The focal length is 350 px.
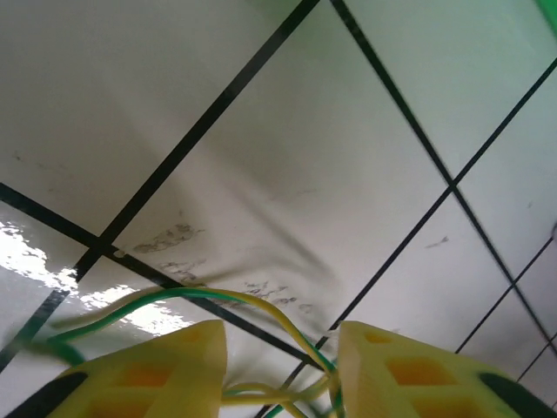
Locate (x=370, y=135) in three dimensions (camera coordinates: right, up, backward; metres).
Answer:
(0.034, 0.027, -0.124)

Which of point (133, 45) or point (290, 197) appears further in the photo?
point (290, 197)

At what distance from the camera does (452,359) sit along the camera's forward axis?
69mm

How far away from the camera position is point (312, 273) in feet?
0.44

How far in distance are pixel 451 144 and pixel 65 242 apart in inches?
5.69

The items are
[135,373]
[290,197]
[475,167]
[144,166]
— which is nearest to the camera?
[135,373]

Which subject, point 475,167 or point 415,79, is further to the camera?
point 475,167

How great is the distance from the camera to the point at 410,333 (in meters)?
0.18

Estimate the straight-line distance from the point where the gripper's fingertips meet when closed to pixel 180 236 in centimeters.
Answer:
4.3

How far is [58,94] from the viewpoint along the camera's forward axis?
3.24 inches

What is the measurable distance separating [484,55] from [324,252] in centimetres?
10.0

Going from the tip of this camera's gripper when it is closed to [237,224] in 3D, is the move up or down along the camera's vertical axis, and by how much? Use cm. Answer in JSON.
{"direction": "up", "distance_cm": 3.0}

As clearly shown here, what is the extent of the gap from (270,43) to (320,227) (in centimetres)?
6.5

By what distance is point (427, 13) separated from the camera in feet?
0.38

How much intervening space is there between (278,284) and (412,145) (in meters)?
0.07

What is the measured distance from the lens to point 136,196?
98 mm

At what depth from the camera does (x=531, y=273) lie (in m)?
0.21

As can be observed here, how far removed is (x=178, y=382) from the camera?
62 mm

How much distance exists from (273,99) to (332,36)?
1.07 inches

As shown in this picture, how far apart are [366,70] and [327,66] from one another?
0.01m

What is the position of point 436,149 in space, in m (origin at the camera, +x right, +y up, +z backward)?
(0.065, 0.025, -0.140)

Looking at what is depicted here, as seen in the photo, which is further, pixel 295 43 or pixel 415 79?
pixel 415 79

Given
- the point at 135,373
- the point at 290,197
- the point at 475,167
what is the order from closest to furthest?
1. the point at 135,373
2. the point at 290,197
3. the point at 475,167

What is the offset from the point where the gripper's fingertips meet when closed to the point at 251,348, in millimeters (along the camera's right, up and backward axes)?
(-11, -20, -42)

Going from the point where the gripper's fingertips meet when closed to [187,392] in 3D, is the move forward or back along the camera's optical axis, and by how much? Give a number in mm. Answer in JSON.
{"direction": "back", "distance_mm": 32}

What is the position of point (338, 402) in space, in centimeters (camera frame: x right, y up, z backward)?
(3.0, -9.3, -16.6)

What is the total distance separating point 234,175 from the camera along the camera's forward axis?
0.354 ft
